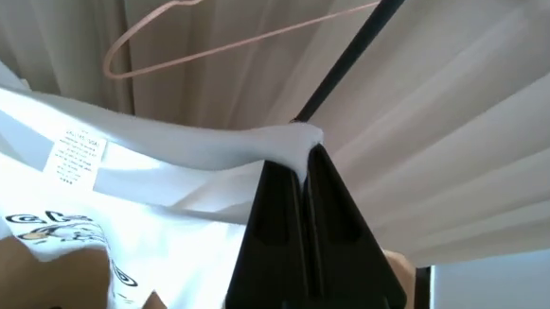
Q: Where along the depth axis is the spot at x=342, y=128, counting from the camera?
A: About 82.3 centimetres.
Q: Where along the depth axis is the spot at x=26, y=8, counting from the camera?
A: About 78.1 centimetres.
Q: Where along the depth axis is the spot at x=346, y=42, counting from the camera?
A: About 59.7 centimetres.
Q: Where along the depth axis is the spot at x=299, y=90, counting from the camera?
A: About 73.7 centimetres.
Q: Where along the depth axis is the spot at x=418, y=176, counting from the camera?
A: About 88.7 centimetres.
